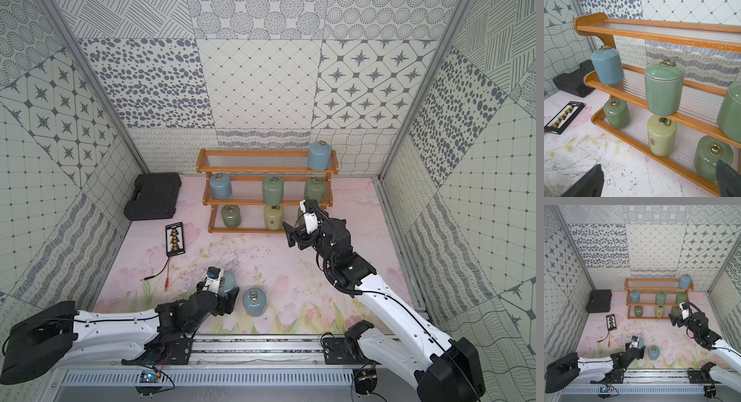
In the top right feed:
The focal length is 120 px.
Input: Please report the left/right offset of the corner green canister @ 707,159 from the gripper. Use metres. Just the number. Use signs: + is right.
Output: 0.101
Input: How far must the jaws travel forward to reach the level of the corner green canister @ 707,159? Use metres. Just the number.
Output: 0.111
